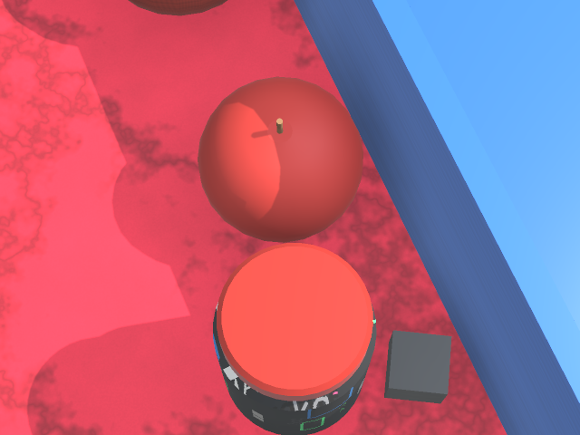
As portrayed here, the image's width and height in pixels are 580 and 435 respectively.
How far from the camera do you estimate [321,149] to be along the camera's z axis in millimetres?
471

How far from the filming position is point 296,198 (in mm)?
471

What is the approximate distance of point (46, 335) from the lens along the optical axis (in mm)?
510

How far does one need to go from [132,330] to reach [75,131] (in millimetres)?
99

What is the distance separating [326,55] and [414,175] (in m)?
0.10

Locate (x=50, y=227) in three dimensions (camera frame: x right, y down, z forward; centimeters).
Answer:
(-10.8, 0.4, 52.6)

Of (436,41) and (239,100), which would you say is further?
(436,41)

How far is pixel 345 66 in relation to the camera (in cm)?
51.1

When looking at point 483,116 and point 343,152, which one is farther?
point 483,116

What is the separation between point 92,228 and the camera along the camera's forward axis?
52.6 centimetres

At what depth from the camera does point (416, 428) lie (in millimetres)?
498

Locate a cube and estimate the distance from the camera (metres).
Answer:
(418, 367), 0.481 metres

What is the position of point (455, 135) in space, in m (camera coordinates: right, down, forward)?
(0.058, -0.029, 0.410)

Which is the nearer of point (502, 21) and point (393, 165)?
point (393, 165)

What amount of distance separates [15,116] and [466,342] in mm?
231

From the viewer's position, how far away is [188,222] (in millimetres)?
527

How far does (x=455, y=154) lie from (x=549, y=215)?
0.13m

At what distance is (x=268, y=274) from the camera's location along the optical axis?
1.376 feet
